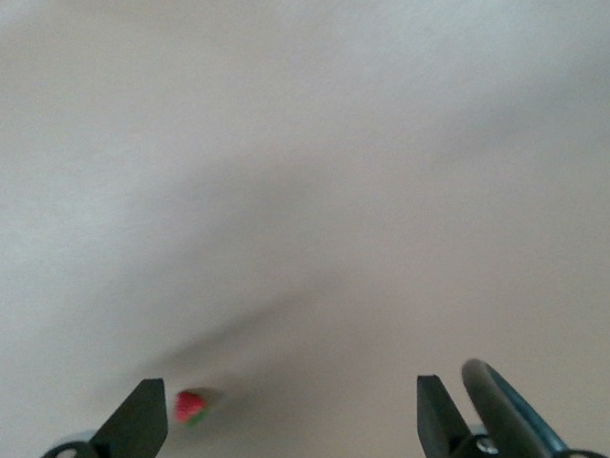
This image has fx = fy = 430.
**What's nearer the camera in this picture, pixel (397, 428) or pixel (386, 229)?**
Pixel (386, 229).

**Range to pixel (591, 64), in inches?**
14.2 inches.

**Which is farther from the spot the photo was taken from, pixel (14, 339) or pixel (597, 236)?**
Pixel (14, 339).

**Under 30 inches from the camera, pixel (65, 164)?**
Yes.

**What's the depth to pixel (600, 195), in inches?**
15.4 inches.

